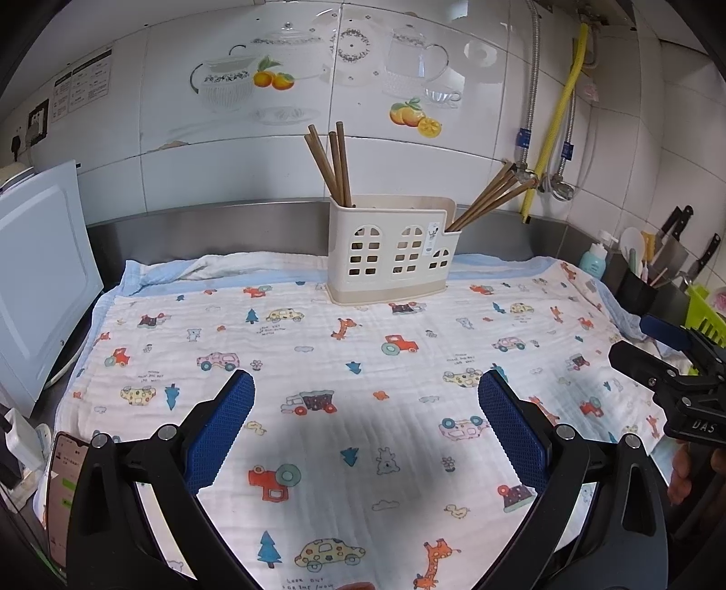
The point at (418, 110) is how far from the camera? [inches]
15.8 inches.

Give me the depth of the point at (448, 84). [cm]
37.9 centimeters.

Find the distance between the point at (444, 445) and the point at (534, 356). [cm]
20.3 centimeters.

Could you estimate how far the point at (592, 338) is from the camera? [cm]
37.4 centimeters.

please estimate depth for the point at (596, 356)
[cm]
33.7 centimeters.

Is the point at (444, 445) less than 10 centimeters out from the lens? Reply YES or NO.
NO.

